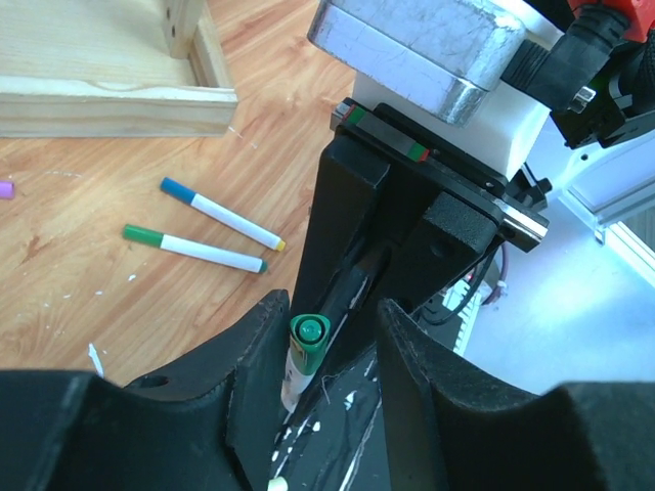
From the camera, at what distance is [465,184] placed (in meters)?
0.140

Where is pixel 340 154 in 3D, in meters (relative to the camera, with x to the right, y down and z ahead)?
(0.004, -0.028, 0.139)

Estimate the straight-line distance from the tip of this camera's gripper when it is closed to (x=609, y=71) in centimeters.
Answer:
16.7

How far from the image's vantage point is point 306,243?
0.542 ft

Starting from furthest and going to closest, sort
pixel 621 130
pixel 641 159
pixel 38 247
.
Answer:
1. pixel 641 159
2. pixel 38 247
3. pixel 621 130

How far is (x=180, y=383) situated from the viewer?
74 millimetres

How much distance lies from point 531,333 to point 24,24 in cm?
61.9

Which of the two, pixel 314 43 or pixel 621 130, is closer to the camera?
pixel 314 43

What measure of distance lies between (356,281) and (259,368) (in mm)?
93

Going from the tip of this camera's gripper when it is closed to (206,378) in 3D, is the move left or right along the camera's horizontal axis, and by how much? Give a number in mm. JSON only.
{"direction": "left", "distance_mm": 22}

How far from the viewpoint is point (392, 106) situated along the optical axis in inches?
5.60

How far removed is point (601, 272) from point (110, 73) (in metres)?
0.701

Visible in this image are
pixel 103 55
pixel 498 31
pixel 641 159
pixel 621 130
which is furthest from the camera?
pixel 641 159

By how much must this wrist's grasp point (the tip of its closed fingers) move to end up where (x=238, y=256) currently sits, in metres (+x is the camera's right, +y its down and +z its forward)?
(-0.079, -0.011, 0.240)

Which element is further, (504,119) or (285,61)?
(285,61)

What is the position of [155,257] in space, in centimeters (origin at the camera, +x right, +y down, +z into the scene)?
(-14.2, 1.0, 36.5)

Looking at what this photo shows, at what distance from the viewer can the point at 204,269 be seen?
0.380 meters

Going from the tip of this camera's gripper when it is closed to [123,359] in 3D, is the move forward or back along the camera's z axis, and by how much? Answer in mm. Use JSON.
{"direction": "forward", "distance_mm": 173}

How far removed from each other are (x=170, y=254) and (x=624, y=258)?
2.333ft

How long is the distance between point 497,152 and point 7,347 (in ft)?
1.067

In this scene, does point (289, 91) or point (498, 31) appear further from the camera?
point (289, 91)

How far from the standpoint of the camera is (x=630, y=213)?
691mm

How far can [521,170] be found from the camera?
1.299 feet

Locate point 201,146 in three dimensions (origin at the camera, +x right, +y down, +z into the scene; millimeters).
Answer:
(-123, -96, 432)

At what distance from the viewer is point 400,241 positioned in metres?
0.161

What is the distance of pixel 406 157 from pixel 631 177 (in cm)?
69.1

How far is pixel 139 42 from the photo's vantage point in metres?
0.445
